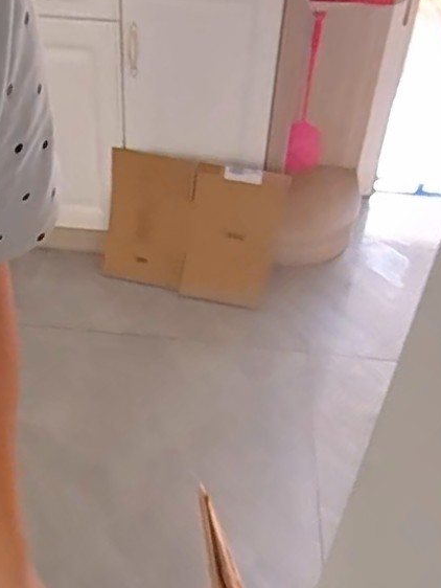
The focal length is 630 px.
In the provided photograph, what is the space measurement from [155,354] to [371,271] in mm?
934

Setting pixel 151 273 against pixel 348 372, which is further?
pixel 151 273

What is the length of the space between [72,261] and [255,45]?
2.712 feet

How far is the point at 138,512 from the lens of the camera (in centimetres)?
132.2

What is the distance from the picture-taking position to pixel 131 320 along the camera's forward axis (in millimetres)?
1812

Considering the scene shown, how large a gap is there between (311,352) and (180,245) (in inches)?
19.90

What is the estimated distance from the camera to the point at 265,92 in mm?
1662

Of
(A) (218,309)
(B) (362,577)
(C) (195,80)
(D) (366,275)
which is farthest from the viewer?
(D) (366,275)

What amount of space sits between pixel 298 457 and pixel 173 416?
0.315 meters

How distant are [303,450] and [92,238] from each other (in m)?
0.924

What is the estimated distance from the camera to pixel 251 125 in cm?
172.0

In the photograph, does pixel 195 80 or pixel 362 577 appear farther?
pixel 195 80

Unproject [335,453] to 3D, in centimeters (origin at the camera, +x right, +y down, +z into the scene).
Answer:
(26.4, 36.4, 147.8)

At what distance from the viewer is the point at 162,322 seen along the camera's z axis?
1.841 meters

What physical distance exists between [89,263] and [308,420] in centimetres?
83.5

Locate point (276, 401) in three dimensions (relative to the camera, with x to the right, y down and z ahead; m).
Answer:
(0.146, 0.281, 1.680)

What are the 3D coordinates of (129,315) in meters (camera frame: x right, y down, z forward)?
(-0.267, 0.062, 1.834)

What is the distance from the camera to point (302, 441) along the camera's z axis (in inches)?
59.99

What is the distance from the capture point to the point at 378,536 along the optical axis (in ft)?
2.138

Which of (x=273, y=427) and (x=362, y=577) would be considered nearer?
(x=362, y=577)

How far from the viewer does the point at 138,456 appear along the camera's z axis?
144.7 cm

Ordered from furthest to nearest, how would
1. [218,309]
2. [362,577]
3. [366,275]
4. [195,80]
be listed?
[366,275]
[218,309]
[195,80]
[362,577]

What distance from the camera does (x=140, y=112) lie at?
1.799 metres
